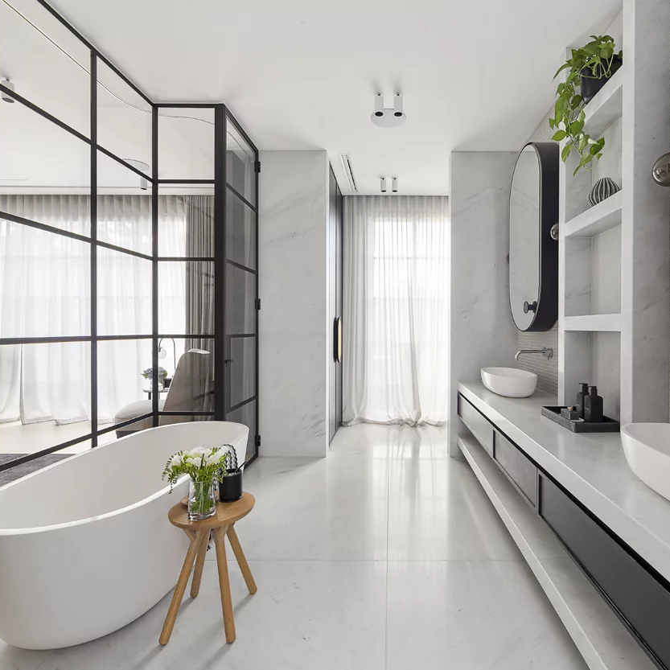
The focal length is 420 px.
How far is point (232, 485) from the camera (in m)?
1.653
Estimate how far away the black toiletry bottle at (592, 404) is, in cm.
172.6
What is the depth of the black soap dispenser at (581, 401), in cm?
179.1
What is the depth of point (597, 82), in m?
1.887
